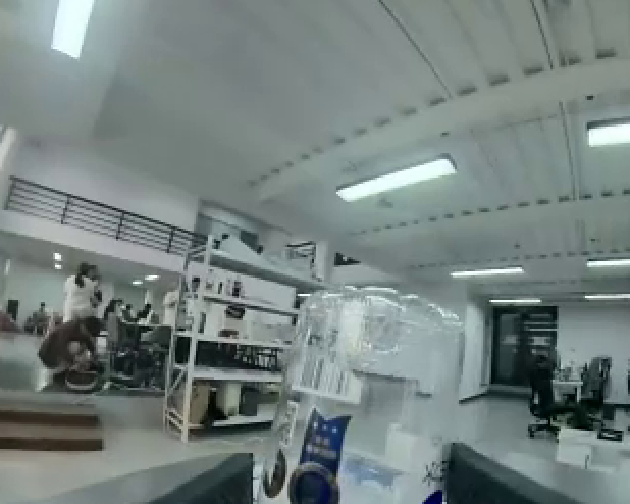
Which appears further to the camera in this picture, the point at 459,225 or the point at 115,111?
the point at 459,225

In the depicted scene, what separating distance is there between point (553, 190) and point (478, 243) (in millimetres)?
1899

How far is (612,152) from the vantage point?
2020 mm

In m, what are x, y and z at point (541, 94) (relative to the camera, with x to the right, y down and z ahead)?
(1.466, -1.120, 1.687)

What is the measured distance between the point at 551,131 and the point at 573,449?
2739 millimetres

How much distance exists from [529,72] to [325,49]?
1.364 metres

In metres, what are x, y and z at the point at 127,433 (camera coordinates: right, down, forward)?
(-1.853, 1.655, 2.437)

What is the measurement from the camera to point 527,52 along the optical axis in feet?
5.106

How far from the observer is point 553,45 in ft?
4.703

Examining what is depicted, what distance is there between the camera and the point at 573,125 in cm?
195.2

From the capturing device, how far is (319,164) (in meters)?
3.137

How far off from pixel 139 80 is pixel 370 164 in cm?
224.2

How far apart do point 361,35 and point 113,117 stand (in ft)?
8.015

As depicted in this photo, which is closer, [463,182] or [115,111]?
[115,111]

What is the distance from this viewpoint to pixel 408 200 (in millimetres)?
3785

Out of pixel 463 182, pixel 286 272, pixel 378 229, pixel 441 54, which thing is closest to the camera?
pixel 441 54

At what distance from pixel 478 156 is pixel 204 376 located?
11.117ft

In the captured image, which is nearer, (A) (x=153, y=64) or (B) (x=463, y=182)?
(A) (x=153, y=64)

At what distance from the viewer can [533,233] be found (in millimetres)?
3890

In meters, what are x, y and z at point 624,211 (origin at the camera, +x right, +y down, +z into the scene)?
(3.672, -0.656, 2.691)

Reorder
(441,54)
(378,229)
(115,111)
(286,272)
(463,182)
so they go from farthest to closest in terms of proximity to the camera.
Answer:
(378,229) → (286,272) → (463,182) → (115,111) → (441,54)

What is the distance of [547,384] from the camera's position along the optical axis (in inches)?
127.95

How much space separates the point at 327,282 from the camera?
435.9cm
